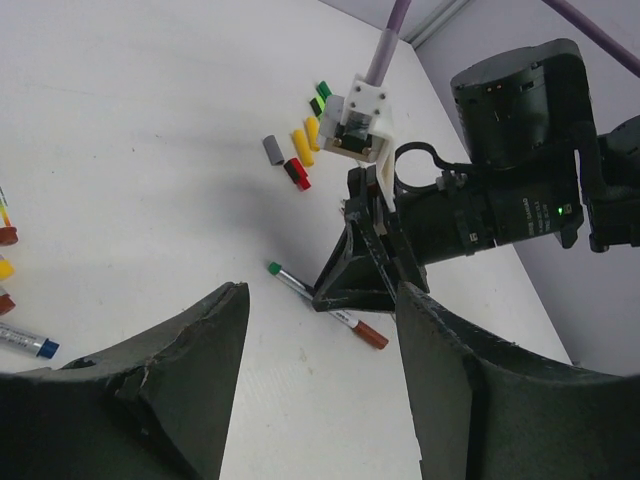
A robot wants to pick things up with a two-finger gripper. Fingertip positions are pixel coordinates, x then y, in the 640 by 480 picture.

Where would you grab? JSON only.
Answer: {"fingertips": [[283, 184], [305, 165]]}

